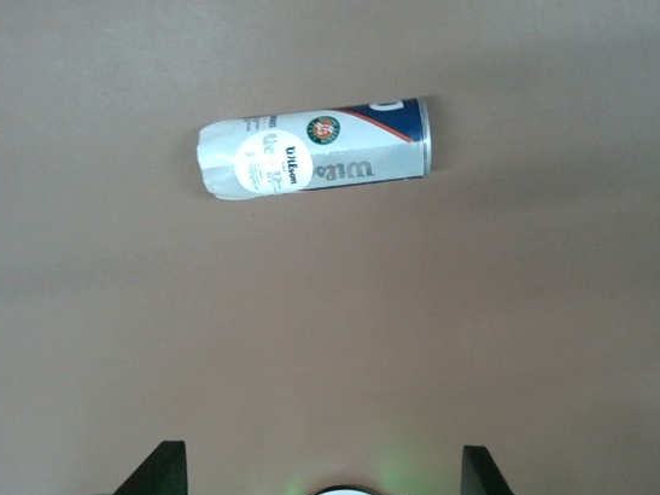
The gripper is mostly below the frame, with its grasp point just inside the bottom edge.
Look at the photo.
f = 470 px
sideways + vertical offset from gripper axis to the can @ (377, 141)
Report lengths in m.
right 0.030, then up 0.176
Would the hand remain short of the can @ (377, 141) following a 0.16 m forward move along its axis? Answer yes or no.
yes
